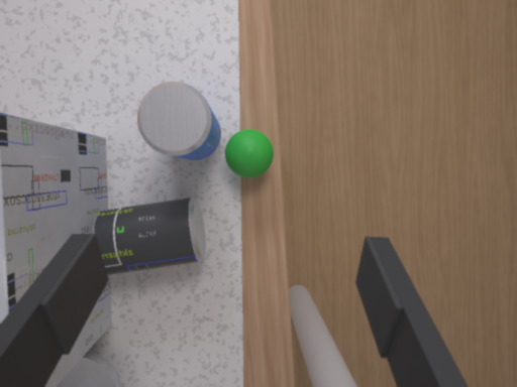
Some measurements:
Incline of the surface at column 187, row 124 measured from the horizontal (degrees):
0
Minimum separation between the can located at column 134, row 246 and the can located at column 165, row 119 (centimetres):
4.3
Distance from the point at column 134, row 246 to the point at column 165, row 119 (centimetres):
14.0
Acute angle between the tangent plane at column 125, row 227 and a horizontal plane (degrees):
29
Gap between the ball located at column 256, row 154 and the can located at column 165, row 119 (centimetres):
1.1
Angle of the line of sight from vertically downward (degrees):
4
